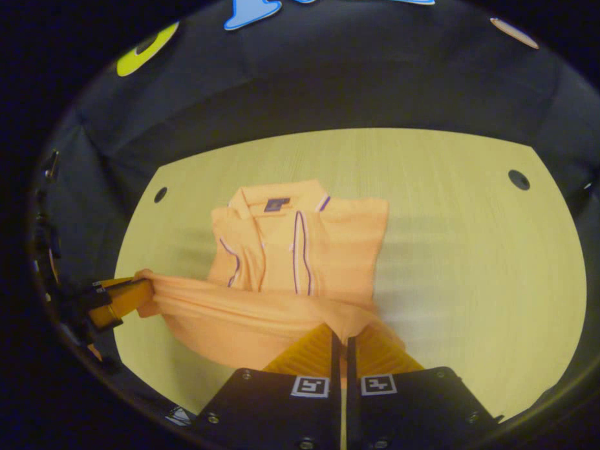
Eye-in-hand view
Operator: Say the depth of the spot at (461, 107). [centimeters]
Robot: Around 25.3 cm
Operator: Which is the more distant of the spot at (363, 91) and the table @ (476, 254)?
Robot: The spot at (363, 91)
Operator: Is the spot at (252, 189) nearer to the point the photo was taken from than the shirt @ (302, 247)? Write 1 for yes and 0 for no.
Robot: 0
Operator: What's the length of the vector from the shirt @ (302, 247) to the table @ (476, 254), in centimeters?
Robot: Around 23.4 cm
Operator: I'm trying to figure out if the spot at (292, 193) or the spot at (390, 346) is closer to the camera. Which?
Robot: The spot at (390, 346)
